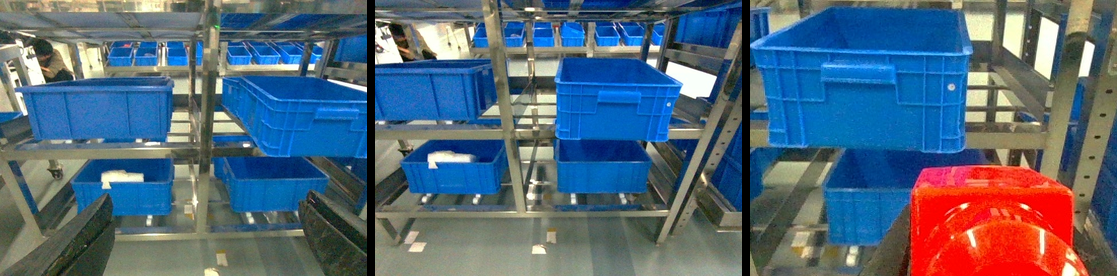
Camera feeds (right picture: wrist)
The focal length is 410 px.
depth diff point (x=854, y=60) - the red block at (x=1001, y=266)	519 millimeters
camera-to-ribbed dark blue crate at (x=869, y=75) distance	573 millimeters
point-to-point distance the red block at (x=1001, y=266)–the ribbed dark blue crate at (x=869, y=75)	531 millimeters
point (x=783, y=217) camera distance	1186 millimeters
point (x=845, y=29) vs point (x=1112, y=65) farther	Point (x=845, y=29)
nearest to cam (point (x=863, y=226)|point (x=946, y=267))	Point (x=946, y=267)
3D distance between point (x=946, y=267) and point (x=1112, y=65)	724 millimeters
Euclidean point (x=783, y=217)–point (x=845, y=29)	589 millimeters
